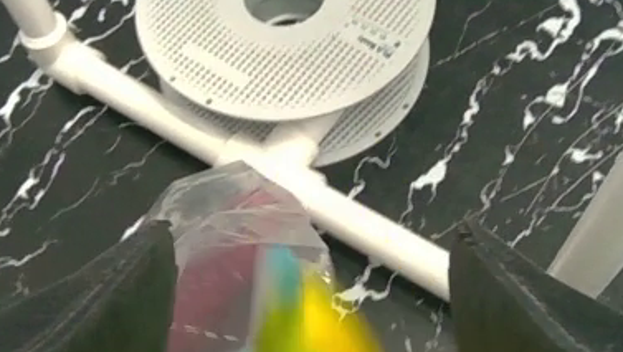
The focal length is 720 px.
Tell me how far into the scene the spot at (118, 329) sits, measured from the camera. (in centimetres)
~11.0 cm
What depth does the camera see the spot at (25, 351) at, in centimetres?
~8.2 cm
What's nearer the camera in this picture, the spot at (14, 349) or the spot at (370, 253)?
the spot at (14, 349)
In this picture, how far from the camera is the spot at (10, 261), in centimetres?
~46.8 cm
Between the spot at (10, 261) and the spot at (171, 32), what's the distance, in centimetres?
~18.2 cm
